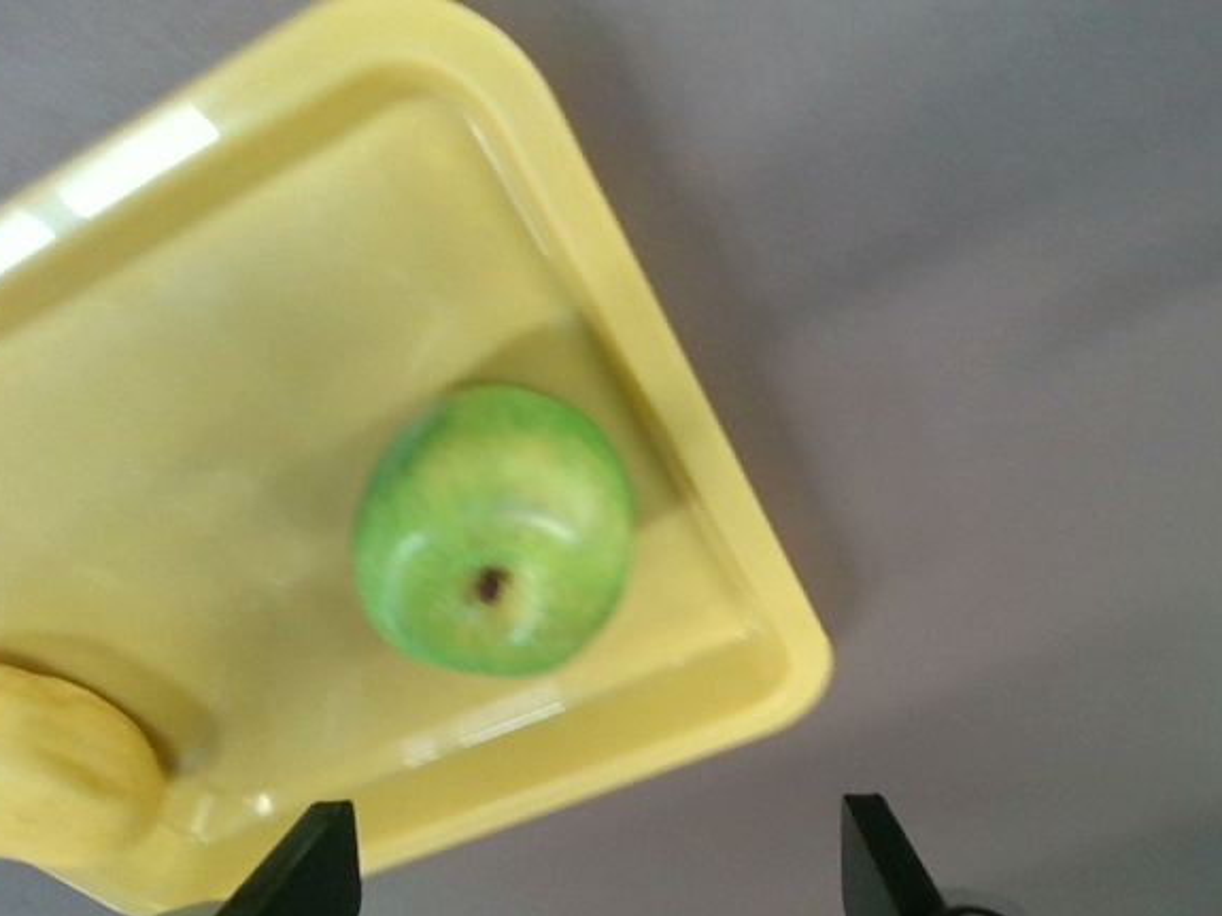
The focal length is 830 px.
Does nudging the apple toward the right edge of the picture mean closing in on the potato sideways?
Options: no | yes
no
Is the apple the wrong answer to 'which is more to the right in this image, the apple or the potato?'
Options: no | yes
no
